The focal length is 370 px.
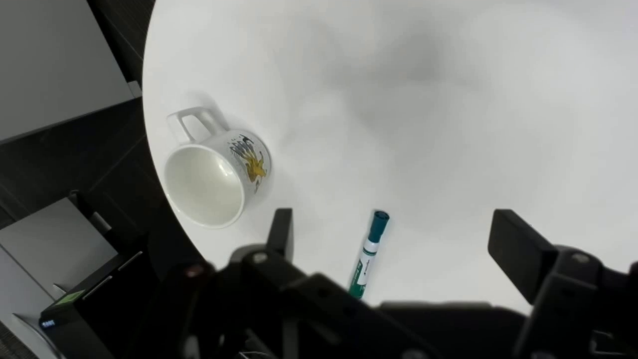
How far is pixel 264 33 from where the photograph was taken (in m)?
0.378

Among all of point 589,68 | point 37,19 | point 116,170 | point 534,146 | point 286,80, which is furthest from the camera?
point 116,170

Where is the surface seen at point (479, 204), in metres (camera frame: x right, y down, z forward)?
(0.167, 0.026, 0.388)

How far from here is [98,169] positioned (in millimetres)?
1472

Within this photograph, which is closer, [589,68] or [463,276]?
[589,68]

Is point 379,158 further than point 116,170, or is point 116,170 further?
point 116,170

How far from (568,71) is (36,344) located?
5.128 ft

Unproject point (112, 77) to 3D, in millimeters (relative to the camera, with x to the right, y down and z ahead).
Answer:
(-661, -325, 1159)

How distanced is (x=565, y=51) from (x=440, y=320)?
0.322 meters

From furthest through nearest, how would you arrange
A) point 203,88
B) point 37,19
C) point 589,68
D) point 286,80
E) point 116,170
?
point 116,170 > point 37,19 > point 203,88 > point 286,80 > point 589,68

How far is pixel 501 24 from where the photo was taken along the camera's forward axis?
1.046ft

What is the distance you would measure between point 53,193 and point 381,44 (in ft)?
5.816

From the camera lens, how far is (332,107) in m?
0.390

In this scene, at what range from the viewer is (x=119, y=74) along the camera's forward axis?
118.5 centimetres

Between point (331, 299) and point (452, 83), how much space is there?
0.311 meters

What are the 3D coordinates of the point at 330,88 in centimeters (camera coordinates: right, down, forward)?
(0.9, -9.6, 38.2)

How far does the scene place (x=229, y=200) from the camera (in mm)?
418

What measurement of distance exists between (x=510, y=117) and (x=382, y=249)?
0.668 feet

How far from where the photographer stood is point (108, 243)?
1.516 meters

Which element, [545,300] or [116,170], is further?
[116,170]

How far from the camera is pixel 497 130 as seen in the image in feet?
1.162

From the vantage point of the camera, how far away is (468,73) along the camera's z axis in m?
0.341

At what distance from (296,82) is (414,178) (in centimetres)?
16.4
